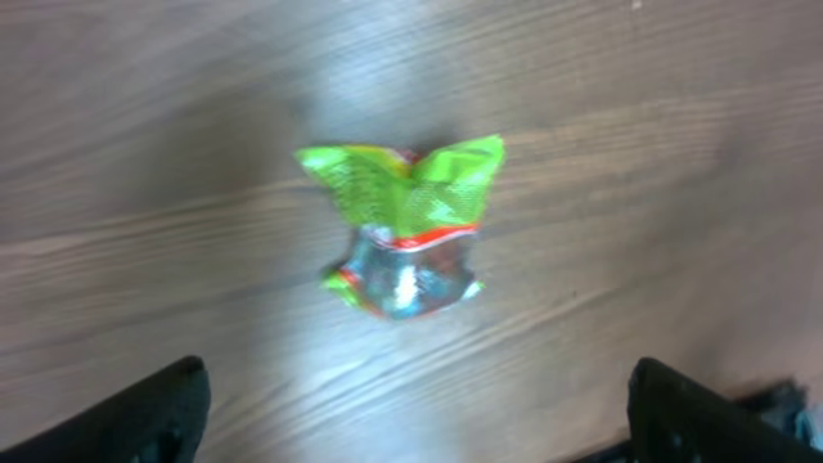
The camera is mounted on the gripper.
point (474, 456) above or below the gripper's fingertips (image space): Below.
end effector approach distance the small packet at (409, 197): 6.9 inches.
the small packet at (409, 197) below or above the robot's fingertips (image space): Above.
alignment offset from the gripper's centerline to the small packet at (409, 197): Left: 0.1 inches / down: 0.9 inches.
